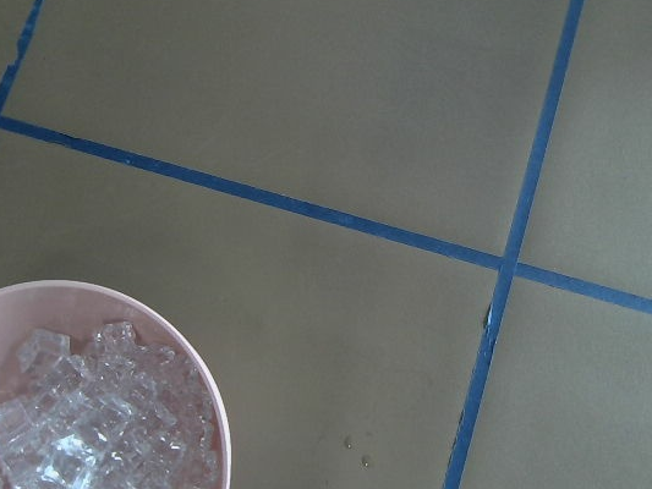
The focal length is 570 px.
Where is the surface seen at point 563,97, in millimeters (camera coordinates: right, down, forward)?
(177, -110, 420)

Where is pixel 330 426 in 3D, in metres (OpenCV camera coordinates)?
(0.003, 0.125, 0.387)

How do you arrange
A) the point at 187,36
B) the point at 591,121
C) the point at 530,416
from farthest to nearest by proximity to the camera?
the point at 187,36 > the point at 591,121 > the point at 530,416

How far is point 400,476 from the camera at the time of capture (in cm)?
37.9

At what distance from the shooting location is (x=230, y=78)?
1.430 feet

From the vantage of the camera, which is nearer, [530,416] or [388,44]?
[530,416]

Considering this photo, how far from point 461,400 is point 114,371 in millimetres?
231

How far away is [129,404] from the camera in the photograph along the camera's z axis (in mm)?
356

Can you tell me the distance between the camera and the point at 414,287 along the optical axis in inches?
15.78

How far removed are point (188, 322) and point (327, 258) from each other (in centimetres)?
10.8

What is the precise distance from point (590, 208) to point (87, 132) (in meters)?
0.377

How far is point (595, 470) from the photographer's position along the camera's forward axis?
1.225 feet

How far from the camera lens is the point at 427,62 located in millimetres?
430

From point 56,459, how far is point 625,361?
371 millimetres

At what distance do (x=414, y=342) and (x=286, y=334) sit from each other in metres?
0.090

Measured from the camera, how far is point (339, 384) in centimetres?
39.2

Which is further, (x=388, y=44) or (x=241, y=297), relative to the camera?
(x=388, y=44)

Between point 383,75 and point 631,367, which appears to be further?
point 383,75

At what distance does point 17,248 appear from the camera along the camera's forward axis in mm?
420

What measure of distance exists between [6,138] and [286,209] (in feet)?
0.726

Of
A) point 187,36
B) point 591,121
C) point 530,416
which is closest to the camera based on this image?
point 530,416

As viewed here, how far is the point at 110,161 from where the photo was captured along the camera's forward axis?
1.407 feet

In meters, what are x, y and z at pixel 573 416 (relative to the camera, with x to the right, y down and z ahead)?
(0.169, 0.117, 0.380)
